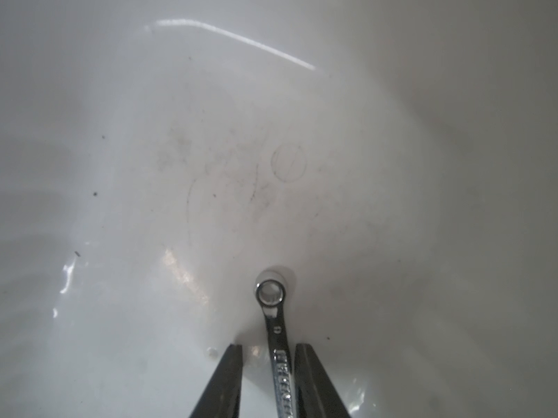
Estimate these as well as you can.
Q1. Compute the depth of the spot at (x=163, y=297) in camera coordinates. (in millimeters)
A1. 88 mm

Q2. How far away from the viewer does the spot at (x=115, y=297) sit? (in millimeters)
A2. 88 mm

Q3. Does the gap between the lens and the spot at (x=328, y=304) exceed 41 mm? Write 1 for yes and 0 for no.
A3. 1

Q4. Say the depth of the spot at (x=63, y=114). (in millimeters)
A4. 75 mm

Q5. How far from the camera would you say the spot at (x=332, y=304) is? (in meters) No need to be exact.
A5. 0.09 m

